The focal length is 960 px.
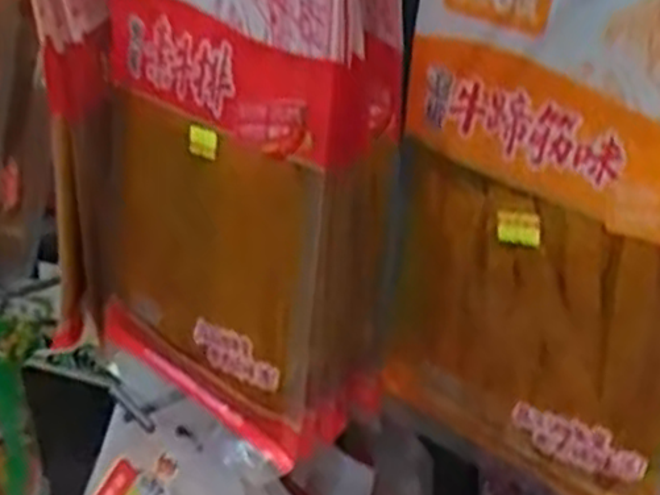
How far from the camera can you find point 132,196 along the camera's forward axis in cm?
52.1

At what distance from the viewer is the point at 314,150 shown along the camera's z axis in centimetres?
40.0

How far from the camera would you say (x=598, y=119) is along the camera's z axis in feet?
1.234

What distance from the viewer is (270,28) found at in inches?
16.01

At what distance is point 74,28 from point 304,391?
215 mm

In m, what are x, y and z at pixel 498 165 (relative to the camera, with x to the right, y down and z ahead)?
(0.073, -0.036, 0.412)

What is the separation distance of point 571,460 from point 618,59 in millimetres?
181

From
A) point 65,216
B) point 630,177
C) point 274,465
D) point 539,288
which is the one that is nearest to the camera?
point 630,177

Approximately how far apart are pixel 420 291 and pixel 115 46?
0.653ft

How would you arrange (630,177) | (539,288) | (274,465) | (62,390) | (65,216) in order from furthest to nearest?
(62,390), (65,216), (274,465), (539,288), (630,177)

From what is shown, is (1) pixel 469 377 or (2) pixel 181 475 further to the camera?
(2) pixel 181 475

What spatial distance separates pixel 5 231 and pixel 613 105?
0.439 m

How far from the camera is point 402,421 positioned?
0.526 meters

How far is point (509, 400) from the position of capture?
0.446m

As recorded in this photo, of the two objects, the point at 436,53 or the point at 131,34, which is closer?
the point at 436,53

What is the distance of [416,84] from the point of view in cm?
43.5

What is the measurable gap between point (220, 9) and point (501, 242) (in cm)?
16.1

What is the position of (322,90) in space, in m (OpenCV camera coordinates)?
(-0.003, -0.064, 0.387)

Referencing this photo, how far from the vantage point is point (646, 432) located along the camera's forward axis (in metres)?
0.407

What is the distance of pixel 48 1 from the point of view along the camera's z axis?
460 mm

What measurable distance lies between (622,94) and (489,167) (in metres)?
0.072

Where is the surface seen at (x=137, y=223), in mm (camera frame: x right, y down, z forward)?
(-104, -13, 525)

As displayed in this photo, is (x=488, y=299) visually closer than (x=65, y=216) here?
Yes
